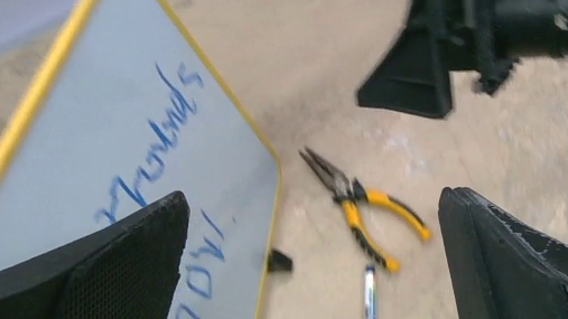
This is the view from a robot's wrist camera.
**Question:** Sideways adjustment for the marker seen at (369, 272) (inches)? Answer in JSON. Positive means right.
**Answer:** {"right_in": 1.1}

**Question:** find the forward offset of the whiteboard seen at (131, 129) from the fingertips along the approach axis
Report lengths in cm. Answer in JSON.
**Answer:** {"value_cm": 10.3}

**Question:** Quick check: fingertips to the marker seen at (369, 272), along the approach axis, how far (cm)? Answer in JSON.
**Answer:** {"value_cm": 11.5}

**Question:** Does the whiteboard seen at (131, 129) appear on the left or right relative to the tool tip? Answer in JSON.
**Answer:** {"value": "left"}

